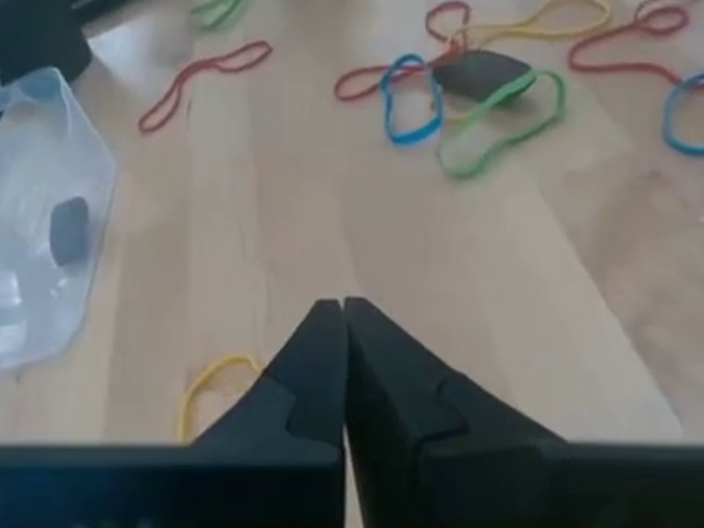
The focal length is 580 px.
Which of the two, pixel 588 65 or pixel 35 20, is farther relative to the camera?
pixel 35 20

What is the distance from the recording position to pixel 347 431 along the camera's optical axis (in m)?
0.09

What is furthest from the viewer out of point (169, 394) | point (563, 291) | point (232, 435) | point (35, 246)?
point (35, 246)

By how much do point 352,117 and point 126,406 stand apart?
22.1cm

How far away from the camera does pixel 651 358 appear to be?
0.23m

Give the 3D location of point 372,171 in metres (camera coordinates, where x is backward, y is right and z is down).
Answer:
(-0.337, 0.011, -0.053)

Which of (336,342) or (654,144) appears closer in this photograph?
(336,342)

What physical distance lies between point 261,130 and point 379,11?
0.14 meters

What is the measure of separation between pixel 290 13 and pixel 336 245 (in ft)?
0.94

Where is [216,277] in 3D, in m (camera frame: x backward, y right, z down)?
(-0.321, -0.076, 0.008)

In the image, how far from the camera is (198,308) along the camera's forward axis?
31.2 centimetres

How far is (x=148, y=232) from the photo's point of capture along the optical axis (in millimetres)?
367

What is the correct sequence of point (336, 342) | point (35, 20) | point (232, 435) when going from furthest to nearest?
point (35, 20)
point (336, 342)
point (232, 435)

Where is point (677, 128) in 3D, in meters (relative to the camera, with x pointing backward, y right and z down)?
(-0.290, 0.152, -0.064)

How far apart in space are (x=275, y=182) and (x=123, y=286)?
113 mm

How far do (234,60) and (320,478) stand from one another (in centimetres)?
49.0

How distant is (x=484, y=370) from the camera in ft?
0.80

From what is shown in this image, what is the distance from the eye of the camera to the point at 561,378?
23.2 cm

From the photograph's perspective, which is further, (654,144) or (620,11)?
(620,11)

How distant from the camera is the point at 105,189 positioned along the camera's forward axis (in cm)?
40.4

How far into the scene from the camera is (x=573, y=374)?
0.760ft

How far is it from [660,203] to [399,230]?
0.11 m

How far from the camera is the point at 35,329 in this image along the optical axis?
33.2cm
